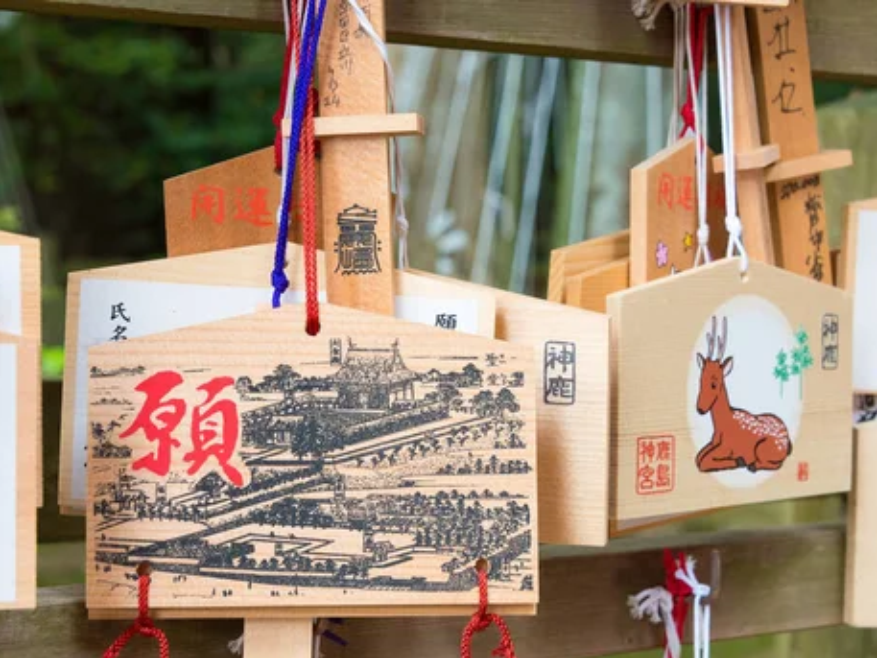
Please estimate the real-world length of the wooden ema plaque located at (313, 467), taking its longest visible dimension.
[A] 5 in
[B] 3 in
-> A
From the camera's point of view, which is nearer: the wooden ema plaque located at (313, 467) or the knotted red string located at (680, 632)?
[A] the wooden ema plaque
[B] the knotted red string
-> A
